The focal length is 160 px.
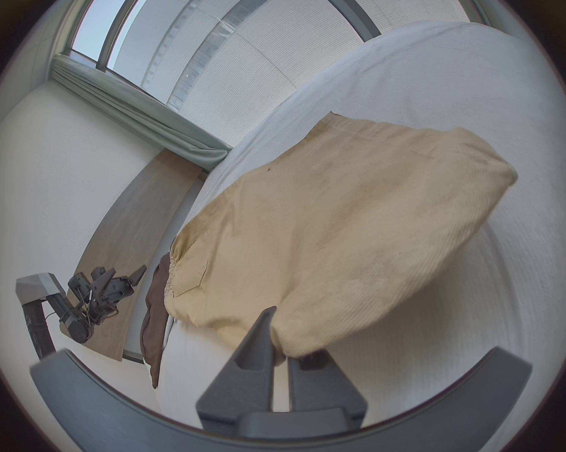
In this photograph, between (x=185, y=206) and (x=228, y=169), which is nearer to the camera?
(x=228, y=169)

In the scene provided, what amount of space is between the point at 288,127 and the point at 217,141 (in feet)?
3.106

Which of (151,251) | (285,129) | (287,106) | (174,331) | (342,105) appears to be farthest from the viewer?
(151,251)

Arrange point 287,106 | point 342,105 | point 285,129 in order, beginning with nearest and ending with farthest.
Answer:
point 342,105
point 285,129
point 287,106

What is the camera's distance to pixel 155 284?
0.413 m

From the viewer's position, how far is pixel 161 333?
29.2 cm

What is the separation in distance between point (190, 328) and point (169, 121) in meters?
1.309

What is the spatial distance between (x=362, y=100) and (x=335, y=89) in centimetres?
17.4

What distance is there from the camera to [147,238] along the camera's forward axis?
76.5 cm

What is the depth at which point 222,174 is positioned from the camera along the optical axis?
712mm

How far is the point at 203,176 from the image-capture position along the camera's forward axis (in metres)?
1.222

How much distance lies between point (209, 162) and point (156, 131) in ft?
1.612

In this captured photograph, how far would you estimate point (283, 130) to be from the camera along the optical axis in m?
0.383

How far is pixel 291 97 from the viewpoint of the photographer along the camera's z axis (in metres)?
0.679

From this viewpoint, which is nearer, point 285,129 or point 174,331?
point 174,331

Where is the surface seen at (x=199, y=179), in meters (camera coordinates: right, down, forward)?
(-0.699, -0.396, 1.193)

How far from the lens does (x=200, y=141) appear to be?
1.023m

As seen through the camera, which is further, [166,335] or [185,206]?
[185,206]

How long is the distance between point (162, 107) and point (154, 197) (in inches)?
25.99

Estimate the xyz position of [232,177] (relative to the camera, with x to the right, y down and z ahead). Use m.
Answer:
(-0.171, -0.167, 0.508)

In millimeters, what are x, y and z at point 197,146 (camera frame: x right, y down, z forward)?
(-649, -610, 1033)

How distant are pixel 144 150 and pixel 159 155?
0.480 feet

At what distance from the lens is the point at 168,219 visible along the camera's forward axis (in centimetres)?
90.0
